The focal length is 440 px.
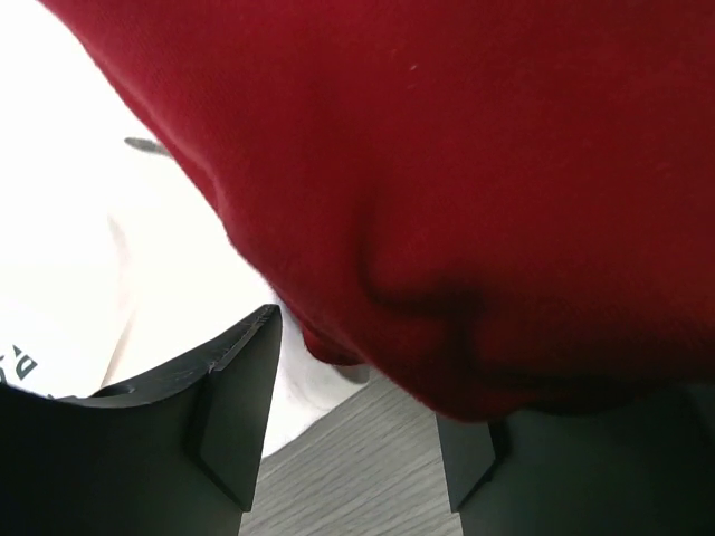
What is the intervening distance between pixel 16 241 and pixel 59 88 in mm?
94

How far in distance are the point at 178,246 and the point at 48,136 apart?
0.098 meters

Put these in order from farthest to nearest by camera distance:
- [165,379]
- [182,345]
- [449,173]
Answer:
[182,345] > [165,379] > [449,173]

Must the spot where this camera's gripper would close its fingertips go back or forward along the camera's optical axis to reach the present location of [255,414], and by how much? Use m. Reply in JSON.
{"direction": "back", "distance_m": 0.034}

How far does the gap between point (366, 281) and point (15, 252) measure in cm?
27.0

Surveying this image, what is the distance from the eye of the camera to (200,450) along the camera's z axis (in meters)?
0.076

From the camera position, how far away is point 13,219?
24.3 cm

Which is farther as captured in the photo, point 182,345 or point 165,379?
point 182,345

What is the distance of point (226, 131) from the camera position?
0.063m

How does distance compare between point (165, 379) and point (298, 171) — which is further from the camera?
point (165, 379)

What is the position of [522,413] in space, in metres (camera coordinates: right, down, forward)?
(0.025, 0.022, 0.065)

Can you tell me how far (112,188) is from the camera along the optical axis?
20.7cm

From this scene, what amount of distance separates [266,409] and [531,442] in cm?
8.8

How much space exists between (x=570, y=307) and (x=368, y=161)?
32mm

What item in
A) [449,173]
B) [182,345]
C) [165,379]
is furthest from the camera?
[182,345]

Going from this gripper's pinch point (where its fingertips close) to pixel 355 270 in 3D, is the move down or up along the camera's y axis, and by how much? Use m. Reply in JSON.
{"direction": "up", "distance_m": 0.017}

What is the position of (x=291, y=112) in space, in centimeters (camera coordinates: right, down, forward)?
(-1.0, -2.2, 6.1)

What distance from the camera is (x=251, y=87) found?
0.061m

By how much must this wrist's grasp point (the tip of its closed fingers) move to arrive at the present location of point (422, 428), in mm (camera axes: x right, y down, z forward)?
(26, 42, 13)

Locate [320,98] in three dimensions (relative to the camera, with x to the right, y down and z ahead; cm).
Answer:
(-0.5, -2.3, 6.0)

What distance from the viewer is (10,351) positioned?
268 millimetres

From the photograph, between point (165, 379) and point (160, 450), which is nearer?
point (160, 450)

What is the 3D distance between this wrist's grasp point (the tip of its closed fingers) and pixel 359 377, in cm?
3.2

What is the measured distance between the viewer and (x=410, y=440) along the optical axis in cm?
16.6

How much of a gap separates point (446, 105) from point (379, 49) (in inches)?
0.46

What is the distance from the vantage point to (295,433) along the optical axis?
0.187m

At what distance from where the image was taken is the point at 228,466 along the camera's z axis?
0.306 feet
